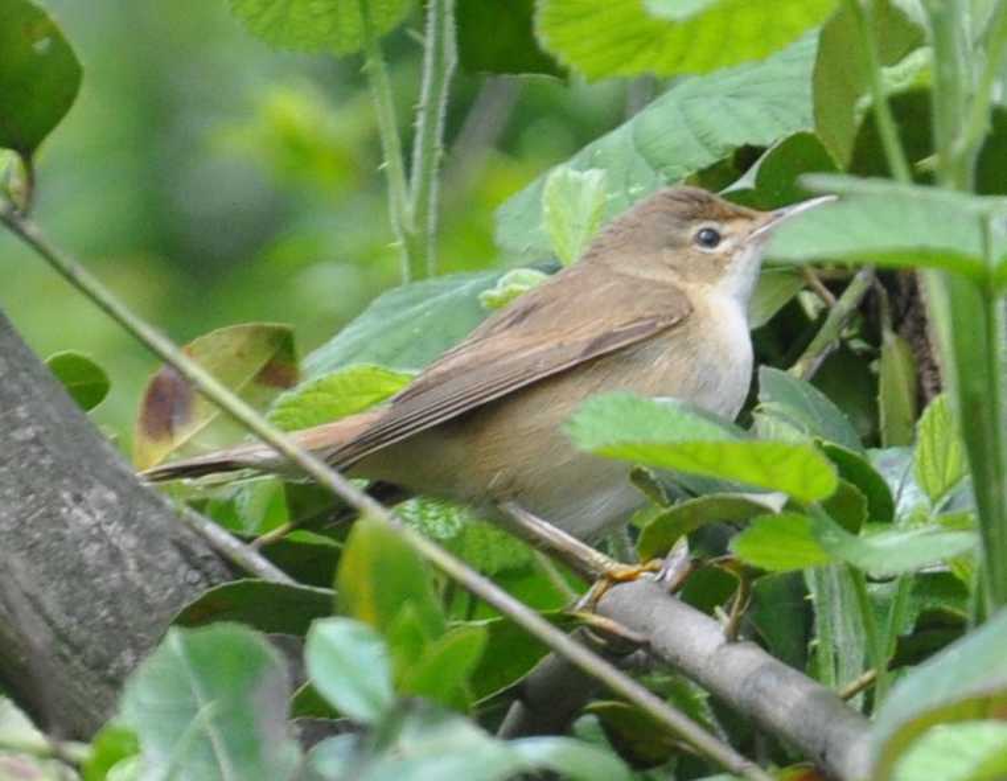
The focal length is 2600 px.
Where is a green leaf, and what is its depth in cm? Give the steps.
Pixel: (679, 138)
Endpoints: (497, 233), (812, 64)
Apparent size = sqrt((812 - 497)^2 + (233 - 64)^2) = 357 px
Physical size: about 6.6 cm
Distance = focal length * physical size / apparent size = 2600 * 6.6 / 357 = 48.1 cm
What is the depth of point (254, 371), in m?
0.447
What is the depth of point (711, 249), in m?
0.611
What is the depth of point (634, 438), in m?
0.305
